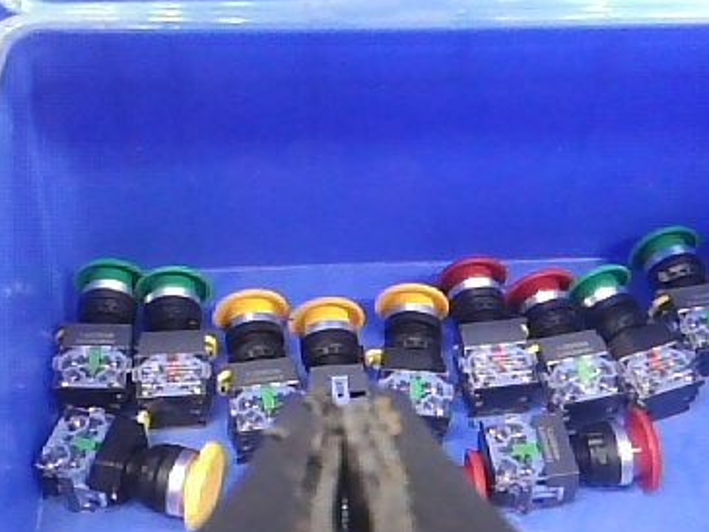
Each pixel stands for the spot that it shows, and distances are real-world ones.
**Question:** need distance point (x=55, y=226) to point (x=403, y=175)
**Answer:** 173 millimeters or so.

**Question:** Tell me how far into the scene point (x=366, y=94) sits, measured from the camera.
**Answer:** It's 449 millimeters away.

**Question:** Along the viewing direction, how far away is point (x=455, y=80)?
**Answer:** Close to 449 millimeters.

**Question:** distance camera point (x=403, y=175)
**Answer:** Point (x=403, y=175) sits about 487 millimeters away.

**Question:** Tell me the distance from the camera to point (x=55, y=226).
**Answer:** It's roughly 460 millimeters from the lens.

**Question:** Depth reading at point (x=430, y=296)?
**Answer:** The camera is 482 millimeters from point (x=430, y=296).

